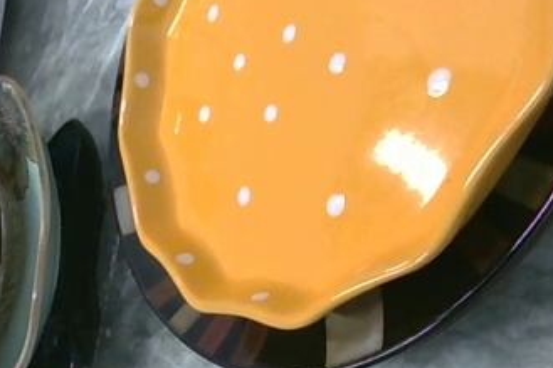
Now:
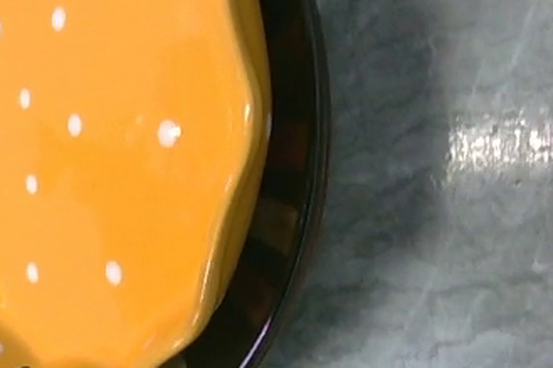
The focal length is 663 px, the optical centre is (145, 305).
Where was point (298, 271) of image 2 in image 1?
[541, 228]
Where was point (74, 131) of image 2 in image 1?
[335, 69]
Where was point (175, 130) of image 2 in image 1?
[449, 78]
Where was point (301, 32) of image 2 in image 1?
out of view
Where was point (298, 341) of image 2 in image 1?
[493, 315]
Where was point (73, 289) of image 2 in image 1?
[284, 216]
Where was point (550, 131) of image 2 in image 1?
out of view
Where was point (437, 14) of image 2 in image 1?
out of view
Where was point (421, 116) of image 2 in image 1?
out of view
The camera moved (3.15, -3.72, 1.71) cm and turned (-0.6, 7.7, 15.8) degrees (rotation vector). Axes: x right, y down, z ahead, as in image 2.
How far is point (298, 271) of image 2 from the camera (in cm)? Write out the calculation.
Same point in image 1: (541, 228)
Lens distortion: small
Without the rotation = (541, 228) rotated by (0.6, -7.7, -15.8) degrees = (396, 139)
Disparity in y = 139 − 271 = -132 px
Pixels from centre = 139 − 305 = -166 px
Depth = (focal length × move down − pixels from centre × move ahead) / disparity = (663 × (-3.72) − (-166) × 1.71) / (-132) = (-2466.36 − (-283.86)) / (-132) = -2182.5 / (-132) = 16.5 cm
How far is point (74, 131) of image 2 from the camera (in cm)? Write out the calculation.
Same point in image 1: (335, 69)
Lens distortion: small
Without the rotation = (335, 69) rotated by (0.6, -7.7, -15.8) degrees = (173, 36)
Disparity in x = 173 − 74 = 99 px
Pixels from centre = 173 − 145 = 28 px
Depth = (focal length × move right − pixels from centre × move ahead) / disparity = (663 × 3.15 − 28 × 1.71) / 99 = (2088.45 − 47.88) / 99 = 2040.57 / 99 = 20.6 cm
